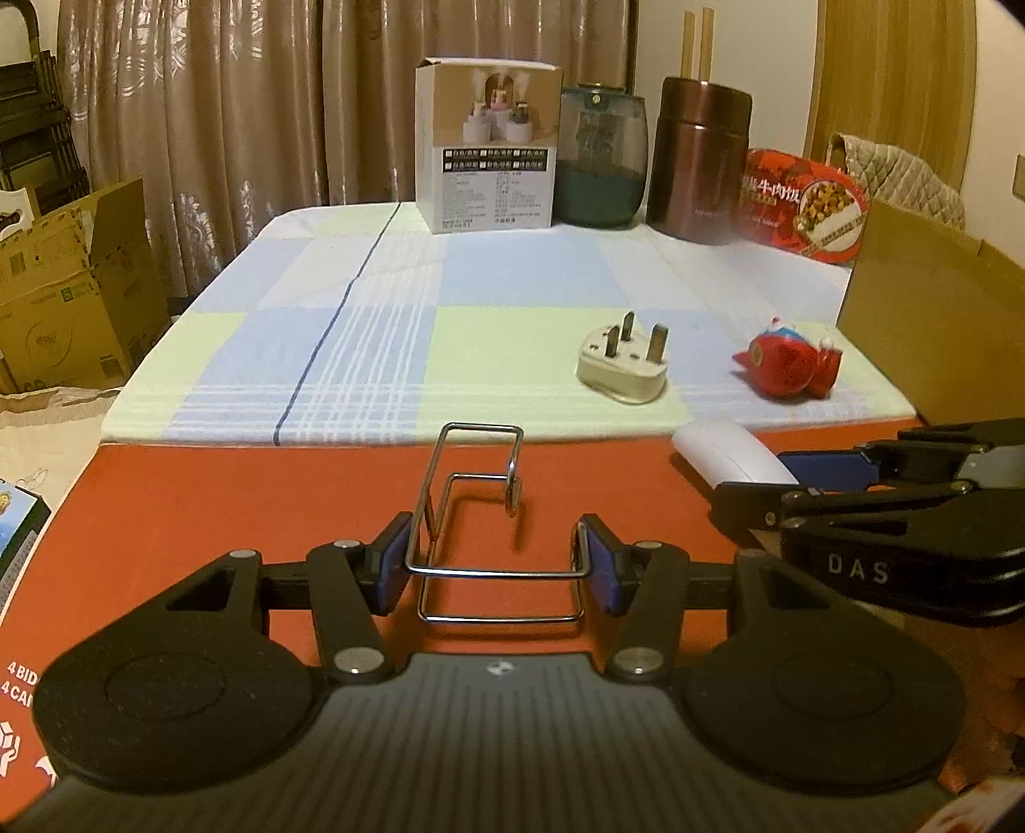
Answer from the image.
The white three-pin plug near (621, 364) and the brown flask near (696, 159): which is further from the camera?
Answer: It would be the brown flask.
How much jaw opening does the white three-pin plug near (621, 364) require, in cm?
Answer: Close to 5.1 cm.
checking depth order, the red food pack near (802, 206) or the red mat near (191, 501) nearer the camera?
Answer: The red mat.
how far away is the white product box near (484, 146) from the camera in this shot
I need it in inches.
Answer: It's roughly 16.7 in from the lens.
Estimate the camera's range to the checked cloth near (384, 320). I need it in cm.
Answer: Estimated at 32.1 cm.
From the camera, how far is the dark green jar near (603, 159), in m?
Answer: The depth is 0.457 m.
